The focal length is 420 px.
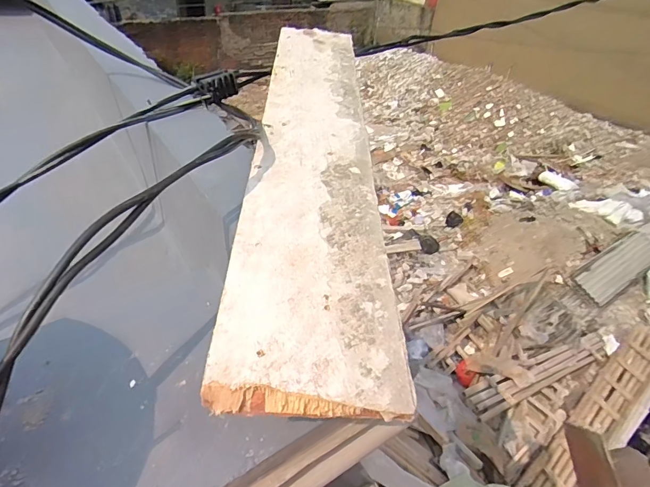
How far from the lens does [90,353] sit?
386 millimetres

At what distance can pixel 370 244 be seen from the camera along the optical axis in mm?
391

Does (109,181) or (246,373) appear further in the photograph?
(109,181)

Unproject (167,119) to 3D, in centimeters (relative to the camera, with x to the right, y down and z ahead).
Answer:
(-21.3, -16.7, 57.2)

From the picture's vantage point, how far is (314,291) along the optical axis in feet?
1.120

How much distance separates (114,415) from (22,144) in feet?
2.710

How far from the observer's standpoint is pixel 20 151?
2.960 ft

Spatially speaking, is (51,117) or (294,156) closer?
(294,156)

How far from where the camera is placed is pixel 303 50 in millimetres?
727

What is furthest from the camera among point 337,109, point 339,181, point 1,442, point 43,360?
point 337,109

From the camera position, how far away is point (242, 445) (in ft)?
1.068

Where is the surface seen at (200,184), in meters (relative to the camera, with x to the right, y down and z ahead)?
(-0.134, -0.064, 0.456)

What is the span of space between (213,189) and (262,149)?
0.080m

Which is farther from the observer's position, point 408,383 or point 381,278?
point 381,278

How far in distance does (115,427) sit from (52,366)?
90mm

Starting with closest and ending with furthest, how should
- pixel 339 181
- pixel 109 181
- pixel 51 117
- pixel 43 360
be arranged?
pixel 43 360 < pixel 339 181 < pixel 109 181 < pixel 51 117

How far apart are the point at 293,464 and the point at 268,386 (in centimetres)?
11.4

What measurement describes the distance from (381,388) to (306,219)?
0.595 ft

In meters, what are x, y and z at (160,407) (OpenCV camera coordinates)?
(-0.135, 0.135, 0.347)

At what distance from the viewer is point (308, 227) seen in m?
0.399

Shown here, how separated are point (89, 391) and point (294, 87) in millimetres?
466

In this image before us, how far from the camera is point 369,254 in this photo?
15.03 inches

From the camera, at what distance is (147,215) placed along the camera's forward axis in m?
0.675
